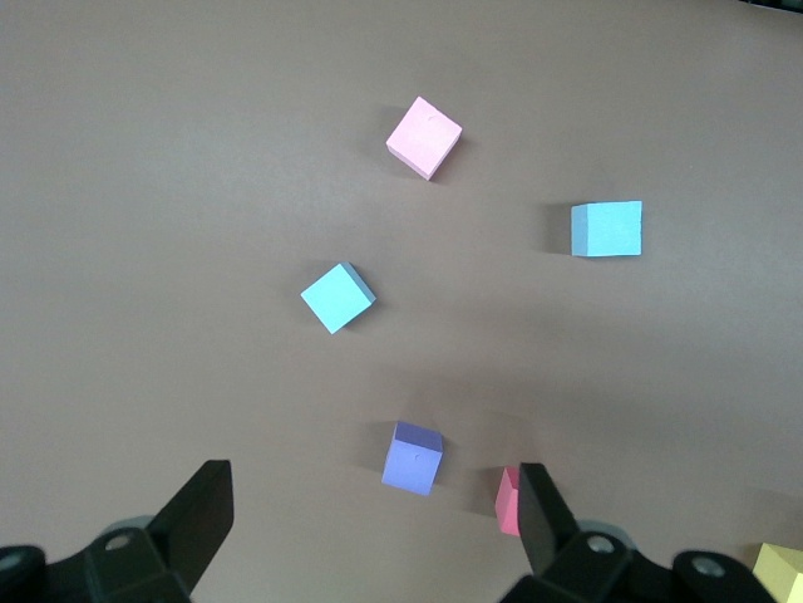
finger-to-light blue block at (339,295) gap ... 41.3 centimetres
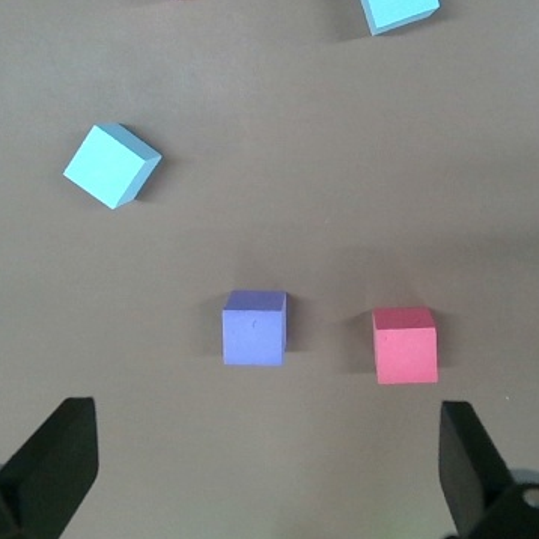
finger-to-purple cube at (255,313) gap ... 42.8 centimetres
